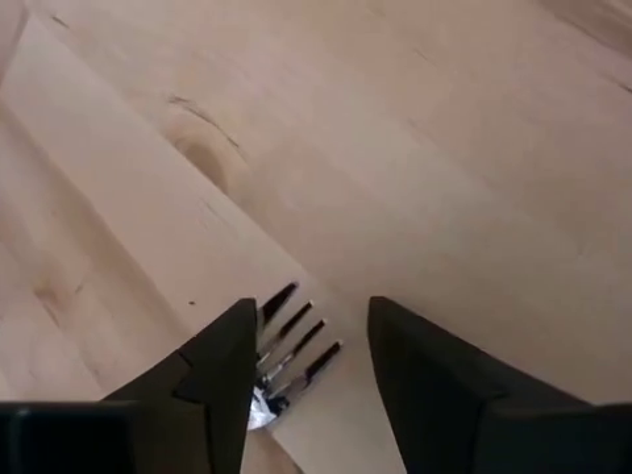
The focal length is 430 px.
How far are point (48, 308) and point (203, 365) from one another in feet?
0.452

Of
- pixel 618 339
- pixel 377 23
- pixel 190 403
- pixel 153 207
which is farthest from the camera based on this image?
pixel 153 207

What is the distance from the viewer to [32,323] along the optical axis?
172 mm

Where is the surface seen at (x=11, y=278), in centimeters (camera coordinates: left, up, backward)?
(13.7, -1.9, -17.9)

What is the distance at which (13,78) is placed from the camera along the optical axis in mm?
178

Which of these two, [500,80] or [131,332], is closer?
[500,80]

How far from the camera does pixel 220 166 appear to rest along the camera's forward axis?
131mm

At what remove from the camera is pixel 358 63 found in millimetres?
114

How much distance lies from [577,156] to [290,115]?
0.070 meters

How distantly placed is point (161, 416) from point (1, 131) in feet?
0.666

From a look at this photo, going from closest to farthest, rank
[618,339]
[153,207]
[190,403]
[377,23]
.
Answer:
1. [190,403]
2. [618,339]
3. [377,23]
4. [153,207]

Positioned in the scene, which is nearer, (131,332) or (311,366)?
(311,366)

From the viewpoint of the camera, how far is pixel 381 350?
3.86 inches

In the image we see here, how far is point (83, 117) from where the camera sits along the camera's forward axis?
15.8 centimetres

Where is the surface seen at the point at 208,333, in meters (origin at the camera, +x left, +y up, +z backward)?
(0.021, -0.019, -0.080)

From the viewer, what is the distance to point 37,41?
17.1 centimetres

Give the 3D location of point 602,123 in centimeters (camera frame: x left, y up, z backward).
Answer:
(-5.8, 2.3, -9.2)

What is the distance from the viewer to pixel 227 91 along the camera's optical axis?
130 millimetres

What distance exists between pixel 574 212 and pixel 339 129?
0.057 m

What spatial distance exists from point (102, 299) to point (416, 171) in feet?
0.397

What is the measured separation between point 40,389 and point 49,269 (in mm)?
52

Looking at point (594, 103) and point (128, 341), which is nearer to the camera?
point (594, 103)

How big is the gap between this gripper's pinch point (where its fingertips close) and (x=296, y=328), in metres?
0.013

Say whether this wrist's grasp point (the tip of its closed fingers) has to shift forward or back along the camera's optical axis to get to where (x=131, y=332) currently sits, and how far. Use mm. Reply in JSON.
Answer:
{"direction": "forward", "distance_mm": 37}

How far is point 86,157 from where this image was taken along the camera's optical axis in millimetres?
158

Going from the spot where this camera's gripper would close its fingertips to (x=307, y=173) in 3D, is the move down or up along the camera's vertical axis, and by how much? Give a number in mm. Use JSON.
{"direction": "up", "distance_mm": 37}

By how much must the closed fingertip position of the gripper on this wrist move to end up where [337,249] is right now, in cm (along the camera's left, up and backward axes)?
(-0.5, 1.6, -0.5)
